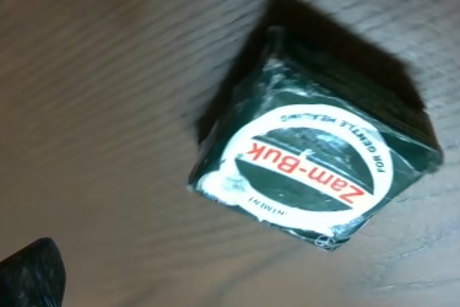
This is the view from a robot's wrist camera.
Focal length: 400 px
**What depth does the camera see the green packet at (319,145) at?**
12 cm

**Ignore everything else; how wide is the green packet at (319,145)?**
6 cm

